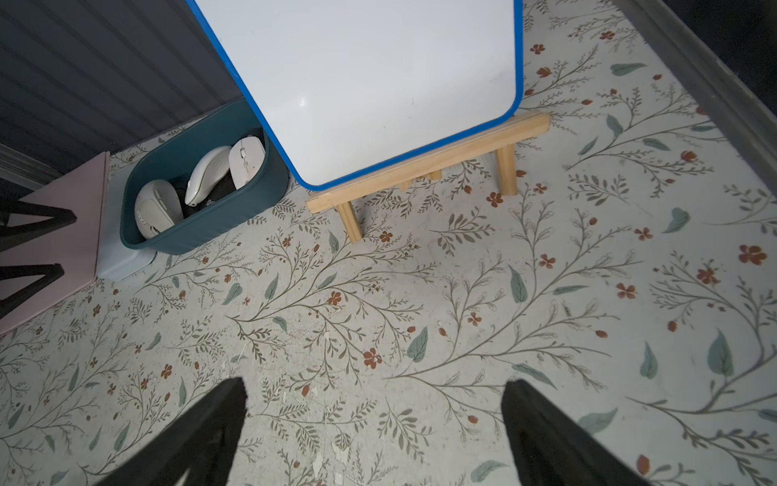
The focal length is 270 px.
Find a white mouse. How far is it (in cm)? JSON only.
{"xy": [211, 169], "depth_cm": 40.4}
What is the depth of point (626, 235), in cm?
25.2
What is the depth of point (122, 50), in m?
0.45
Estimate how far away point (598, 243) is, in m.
0.26
